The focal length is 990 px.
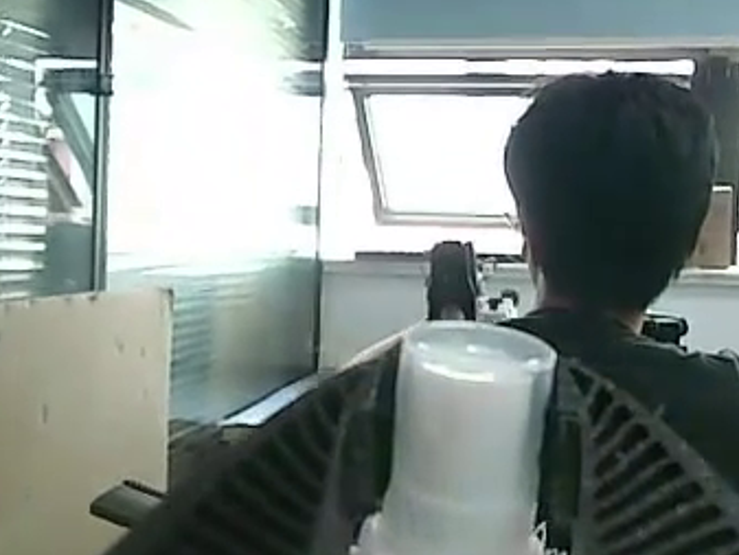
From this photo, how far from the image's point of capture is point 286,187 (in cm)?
194.6

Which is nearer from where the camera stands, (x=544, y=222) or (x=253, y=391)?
(x=544, y=222)

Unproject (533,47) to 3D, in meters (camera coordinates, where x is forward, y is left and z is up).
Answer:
(1.933, -0.326, 0.460)

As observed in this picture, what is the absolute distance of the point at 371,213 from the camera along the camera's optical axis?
2.205 meters

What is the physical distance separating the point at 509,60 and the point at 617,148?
119.9 centimetres

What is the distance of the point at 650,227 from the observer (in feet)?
2.839

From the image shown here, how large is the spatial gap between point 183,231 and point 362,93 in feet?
2.279

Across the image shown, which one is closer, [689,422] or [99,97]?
[689,422]

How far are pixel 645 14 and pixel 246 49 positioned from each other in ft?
2.509

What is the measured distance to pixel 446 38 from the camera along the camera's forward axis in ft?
6.509

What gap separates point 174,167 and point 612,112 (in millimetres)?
894

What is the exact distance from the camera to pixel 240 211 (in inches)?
70.48

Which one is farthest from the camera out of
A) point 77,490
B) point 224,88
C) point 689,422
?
point 224,88

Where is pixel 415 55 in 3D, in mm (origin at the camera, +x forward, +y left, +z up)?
(2034, -94, 459)

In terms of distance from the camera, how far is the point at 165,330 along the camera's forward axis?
5.197ft

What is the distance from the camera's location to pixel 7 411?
1240mm

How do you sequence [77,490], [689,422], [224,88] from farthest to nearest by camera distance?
[224,88] → [77,490] → [689,422]

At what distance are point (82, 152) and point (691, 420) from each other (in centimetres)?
92.2

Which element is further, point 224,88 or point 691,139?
point 224,88

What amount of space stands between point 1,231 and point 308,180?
84.8 centimetres

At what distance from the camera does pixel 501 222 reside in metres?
2.124

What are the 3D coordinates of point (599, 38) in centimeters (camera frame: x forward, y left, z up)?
(189.1, -45.0, 47.1)

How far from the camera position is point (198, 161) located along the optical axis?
5.425 ft
